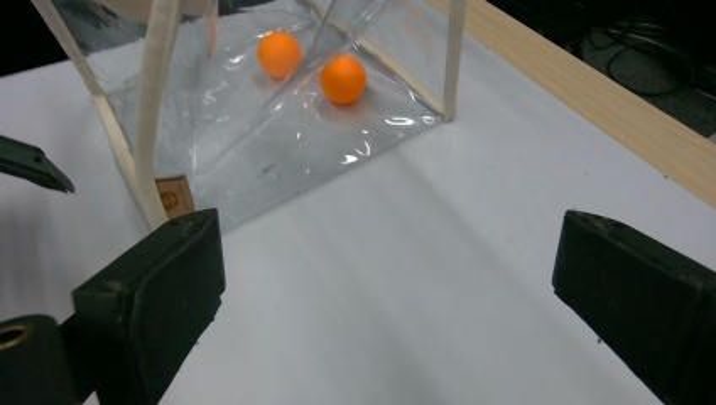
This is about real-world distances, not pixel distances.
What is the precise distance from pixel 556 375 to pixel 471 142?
17.8 cm

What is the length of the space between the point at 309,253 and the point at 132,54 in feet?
0.979

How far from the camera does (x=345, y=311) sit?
224 millimetres

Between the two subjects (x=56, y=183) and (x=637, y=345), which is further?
(x=56, y=183)

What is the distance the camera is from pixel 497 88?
34.2 centimetres

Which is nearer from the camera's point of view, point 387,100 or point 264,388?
point 264,388

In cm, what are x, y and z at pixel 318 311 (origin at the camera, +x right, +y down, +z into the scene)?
(-2.4, 6.7, 22.5)

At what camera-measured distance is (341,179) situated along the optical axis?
28.3cm

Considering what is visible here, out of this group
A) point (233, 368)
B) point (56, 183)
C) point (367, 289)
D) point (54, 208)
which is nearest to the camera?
point (56, 183)

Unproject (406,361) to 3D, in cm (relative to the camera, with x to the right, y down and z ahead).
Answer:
(2.8, 9.1, 20.7)

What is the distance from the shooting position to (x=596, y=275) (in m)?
0.078

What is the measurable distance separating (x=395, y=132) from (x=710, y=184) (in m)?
0.262

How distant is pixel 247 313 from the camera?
8.84 inches

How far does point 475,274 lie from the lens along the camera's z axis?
0.779 ft

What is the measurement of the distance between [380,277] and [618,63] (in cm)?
161.4

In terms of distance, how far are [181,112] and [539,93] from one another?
1.060 ft

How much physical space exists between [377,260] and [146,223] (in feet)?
0.547

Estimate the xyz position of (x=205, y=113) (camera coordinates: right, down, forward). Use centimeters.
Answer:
(-13.5, -7.8, 32.4)

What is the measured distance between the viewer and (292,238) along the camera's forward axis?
254 mm

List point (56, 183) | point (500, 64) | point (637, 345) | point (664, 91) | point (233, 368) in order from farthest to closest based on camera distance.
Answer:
1. point (664, 91)
2. point (500, 64)
3. point (233, 368)
4. point (56, 183)
5. point (637, 345)

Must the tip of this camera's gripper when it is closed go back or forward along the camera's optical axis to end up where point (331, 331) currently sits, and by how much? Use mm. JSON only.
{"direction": "forward", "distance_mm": 105}

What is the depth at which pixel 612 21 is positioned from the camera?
1.511 meters

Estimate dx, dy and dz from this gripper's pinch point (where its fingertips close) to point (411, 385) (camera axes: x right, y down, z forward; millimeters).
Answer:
(21, 94, 88)

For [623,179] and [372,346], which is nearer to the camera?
[372,346]

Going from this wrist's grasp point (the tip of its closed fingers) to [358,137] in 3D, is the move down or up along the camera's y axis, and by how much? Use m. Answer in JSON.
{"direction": "up", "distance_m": 0.061}

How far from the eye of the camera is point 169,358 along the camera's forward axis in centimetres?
6.6

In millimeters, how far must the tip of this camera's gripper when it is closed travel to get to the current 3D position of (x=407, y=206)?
158
